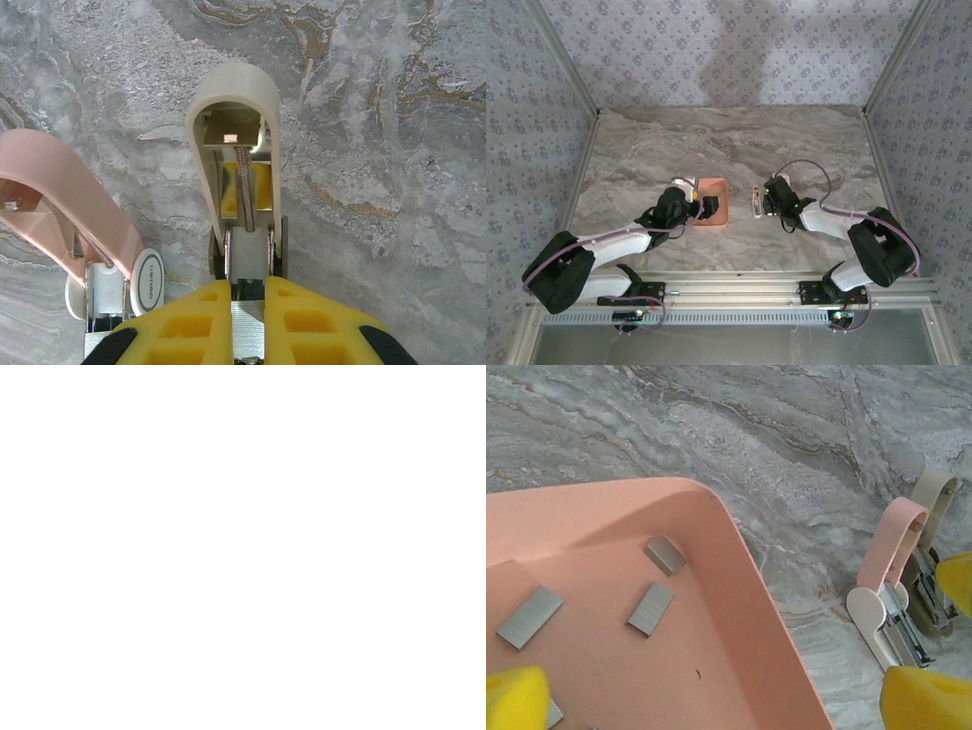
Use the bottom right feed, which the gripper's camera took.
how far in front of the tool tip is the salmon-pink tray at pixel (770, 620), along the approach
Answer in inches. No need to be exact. approximately 3 in
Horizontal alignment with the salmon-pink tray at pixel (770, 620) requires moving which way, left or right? right
